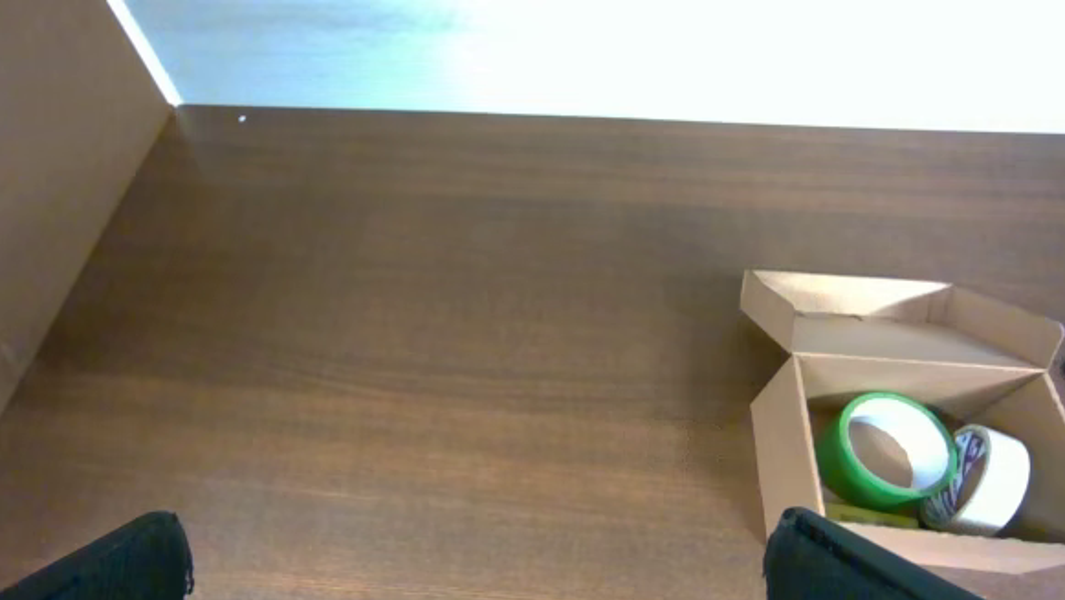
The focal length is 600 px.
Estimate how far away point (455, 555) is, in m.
0.50
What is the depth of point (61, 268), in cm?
65.5
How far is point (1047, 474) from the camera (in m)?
0.46
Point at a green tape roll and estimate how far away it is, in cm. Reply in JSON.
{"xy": [884, 411], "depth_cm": 51.6}
